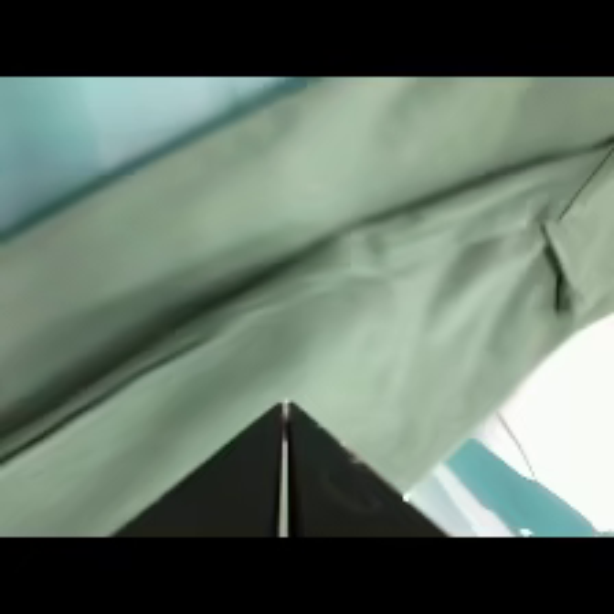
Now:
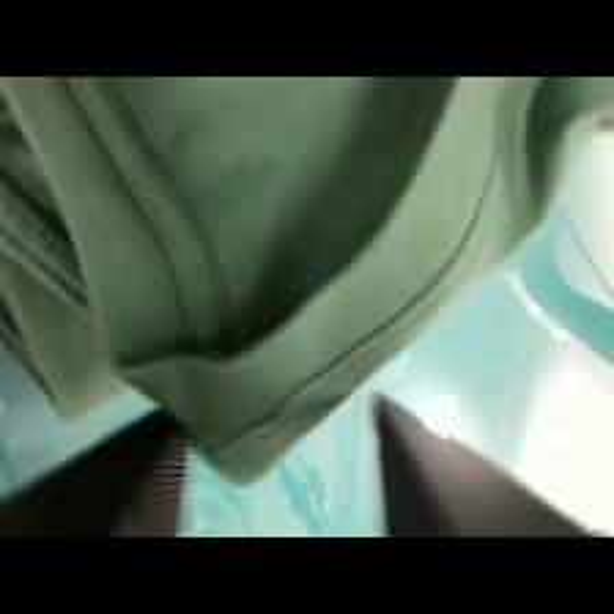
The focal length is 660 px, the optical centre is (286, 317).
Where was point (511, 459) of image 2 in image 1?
out of view
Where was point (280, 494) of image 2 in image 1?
out of view
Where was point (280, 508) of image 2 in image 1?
out of view
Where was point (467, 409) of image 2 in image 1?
out of view
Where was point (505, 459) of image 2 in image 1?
out of view
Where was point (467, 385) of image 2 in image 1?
out of view
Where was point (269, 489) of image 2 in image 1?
out of view
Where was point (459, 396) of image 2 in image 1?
out of view
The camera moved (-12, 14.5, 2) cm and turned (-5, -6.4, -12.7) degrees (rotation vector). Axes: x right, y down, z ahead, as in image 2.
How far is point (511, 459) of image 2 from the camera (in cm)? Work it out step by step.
Same point in image 1: out of view, so can't triangulate
Depth ≈ 37.0 cm
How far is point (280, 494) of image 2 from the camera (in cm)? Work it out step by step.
Same point in image 1: out of view, so can't triangulate
Depth ≈ 29.5 cm
